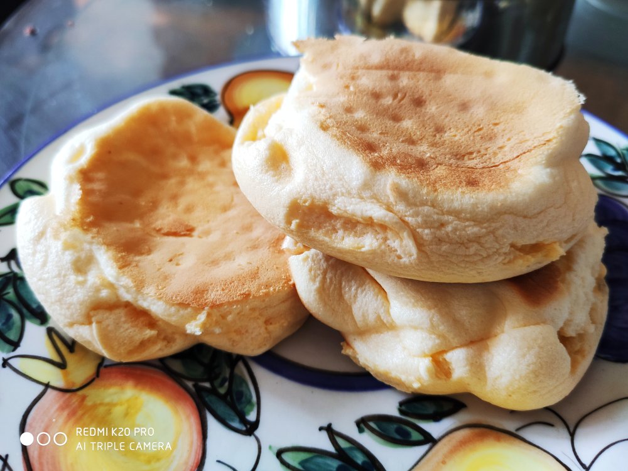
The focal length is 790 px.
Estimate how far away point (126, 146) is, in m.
0.237
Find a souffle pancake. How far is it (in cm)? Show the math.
Position in the image: (419, 159)
Opposite edges: (238, 137), (592, 187)
Size in the image = √((592 − 238)² + (187 − 137)²) = 358 px
Actual size ≈ 9.2 cm
Distance = focal length × actual size ÷ size in the image = 790 × 9.2 ÷ 358 = 20.3 cm
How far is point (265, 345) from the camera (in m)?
0.225
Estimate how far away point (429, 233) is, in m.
0.194
